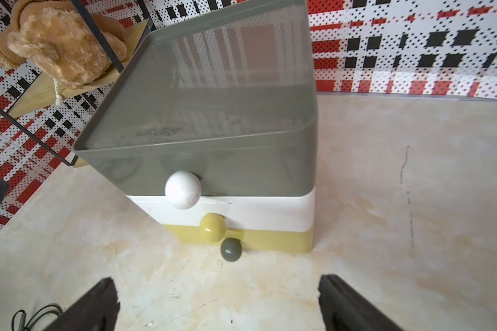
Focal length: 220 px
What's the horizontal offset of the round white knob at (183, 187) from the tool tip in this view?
Left: 1.0 inches
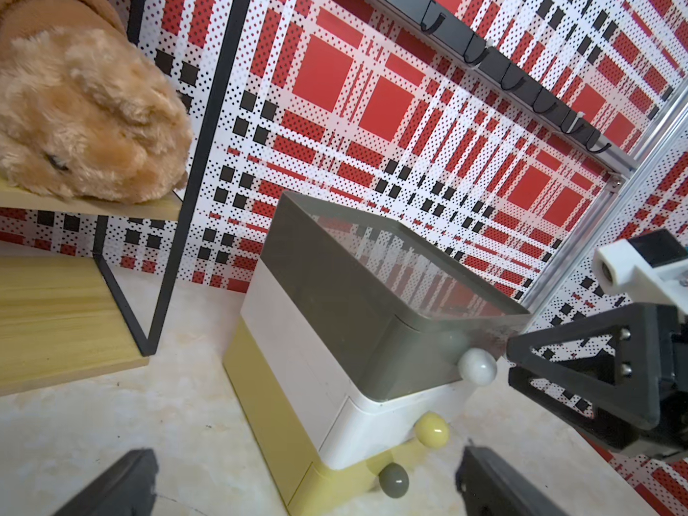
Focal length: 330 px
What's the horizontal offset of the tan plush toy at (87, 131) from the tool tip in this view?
Left: 5.1 inches
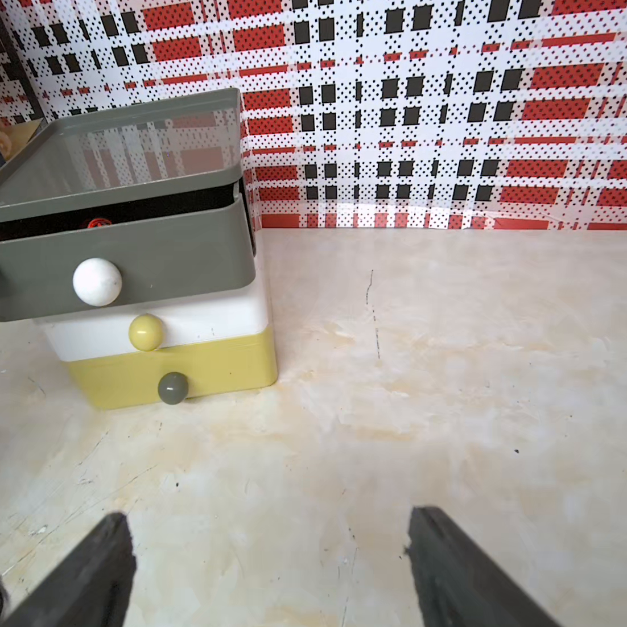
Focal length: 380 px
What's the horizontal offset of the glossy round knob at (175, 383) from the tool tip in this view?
Left: 3.5 inches
